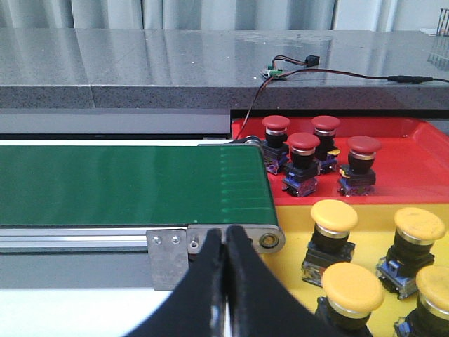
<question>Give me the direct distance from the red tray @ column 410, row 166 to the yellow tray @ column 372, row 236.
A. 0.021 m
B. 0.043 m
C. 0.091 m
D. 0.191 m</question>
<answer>D. 0.191 m</answer>
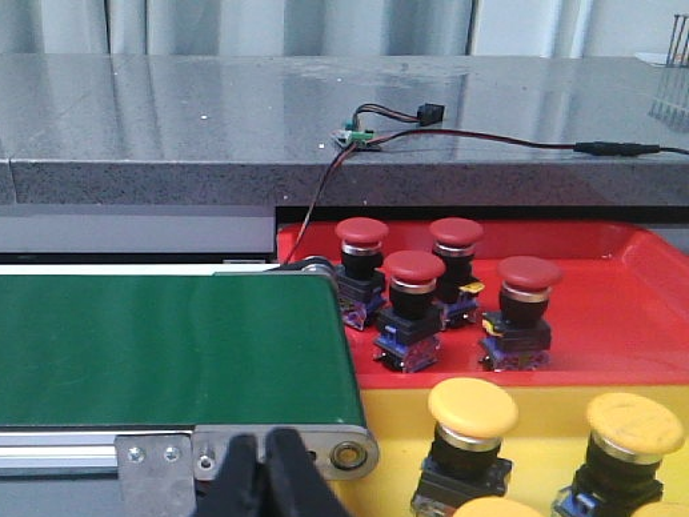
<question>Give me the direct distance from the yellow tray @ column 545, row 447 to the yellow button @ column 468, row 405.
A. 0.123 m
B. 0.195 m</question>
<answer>A. 0.123 m</answer>
